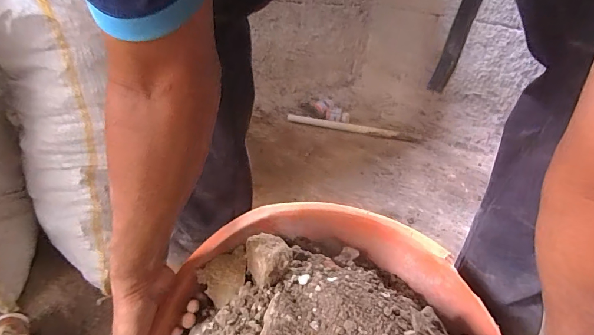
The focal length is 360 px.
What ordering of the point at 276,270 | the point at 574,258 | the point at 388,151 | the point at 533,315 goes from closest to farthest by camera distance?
the point at 574,258 < the point at 276,270 < the point at 533,315 < the point at 388,151

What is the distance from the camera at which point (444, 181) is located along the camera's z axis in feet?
3.293

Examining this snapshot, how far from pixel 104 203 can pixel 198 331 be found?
25.6cm

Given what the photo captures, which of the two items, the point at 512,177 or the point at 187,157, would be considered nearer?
the point at 187,157

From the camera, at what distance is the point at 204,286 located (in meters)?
0.478

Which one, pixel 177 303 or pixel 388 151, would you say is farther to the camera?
pixel 388 151

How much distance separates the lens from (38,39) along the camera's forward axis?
0.459 m

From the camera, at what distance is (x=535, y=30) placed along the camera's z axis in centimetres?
42.3

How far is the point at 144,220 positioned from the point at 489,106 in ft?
3.648

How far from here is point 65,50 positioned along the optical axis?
467mm

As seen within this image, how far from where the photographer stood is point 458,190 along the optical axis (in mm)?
977

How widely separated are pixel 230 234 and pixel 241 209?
0.267 feet

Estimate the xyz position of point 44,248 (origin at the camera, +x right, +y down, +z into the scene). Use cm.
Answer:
(-43.2, 13.8, 60.8)

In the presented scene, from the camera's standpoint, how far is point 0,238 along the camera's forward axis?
53.2 centimetres

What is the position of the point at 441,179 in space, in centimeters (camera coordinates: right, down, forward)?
(41.5, 3.3, 101.9)

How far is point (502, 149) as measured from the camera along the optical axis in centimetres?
46.3

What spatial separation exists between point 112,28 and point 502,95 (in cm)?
114.1

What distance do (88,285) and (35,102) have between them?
0.301 metres

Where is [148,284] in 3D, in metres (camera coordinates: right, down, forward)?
(-0.173, 0.136, 0.413)

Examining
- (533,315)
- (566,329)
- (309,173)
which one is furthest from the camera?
(309,173)

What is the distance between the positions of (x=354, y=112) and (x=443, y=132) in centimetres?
38.0

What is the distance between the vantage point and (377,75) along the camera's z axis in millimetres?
1455
